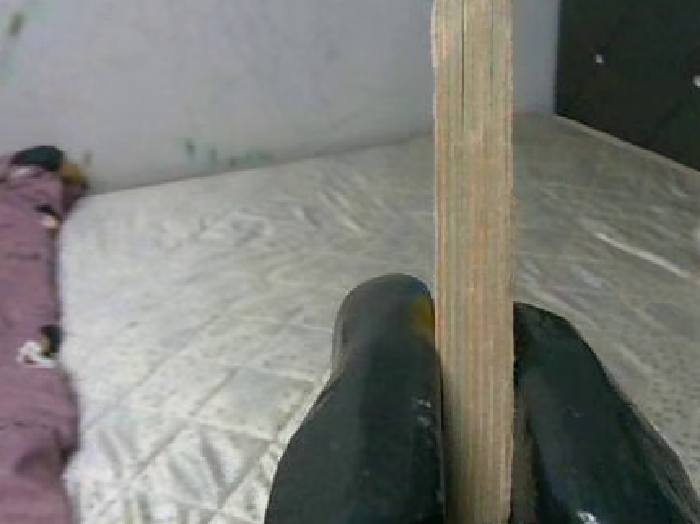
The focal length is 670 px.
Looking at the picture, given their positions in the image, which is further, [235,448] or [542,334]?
[235,448]

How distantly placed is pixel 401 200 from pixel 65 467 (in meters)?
0.676

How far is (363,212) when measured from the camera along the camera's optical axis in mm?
1110

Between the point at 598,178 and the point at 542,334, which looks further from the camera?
the point at 598,178

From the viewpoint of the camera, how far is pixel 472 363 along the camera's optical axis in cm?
7.1

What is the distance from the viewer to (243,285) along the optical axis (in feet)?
3.029

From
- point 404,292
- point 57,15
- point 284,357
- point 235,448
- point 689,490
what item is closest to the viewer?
point 689,490

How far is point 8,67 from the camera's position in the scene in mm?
1149

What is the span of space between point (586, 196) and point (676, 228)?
0.170 m

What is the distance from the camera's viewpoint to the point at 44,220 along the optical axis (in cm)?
109.5

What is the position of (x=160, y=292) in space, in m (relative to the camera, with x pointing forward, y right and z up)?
(0.926, -0.254, -0.040)

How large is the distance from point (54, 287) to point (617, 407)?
3.205ft

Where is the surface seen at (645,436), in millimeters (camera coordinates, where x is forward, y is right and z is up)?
(62, 29, -17)

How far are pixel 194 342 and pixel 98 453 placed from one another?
0.184 meters

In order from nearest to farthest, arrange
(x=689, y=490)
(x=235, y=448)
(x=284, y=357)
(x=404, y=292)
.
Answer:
(x=689, y=490) → (x=404, y=292) → (x=235, y=448) → (x=284, y=357)

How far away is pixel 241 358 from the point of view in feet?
2.554

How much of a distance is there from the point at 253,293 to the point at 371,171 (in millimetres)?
452

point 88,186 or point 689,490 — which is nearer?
point 689,490

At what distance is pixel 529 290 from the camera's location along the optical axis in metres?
0.865

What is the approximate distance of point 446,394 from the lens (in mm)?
72

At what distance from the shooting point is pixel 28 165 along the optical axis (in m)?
1.152

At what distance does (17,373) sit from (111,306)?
17.2 cm

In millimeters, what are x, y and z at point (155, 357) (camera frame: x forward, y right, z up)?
(793, -224, -110)
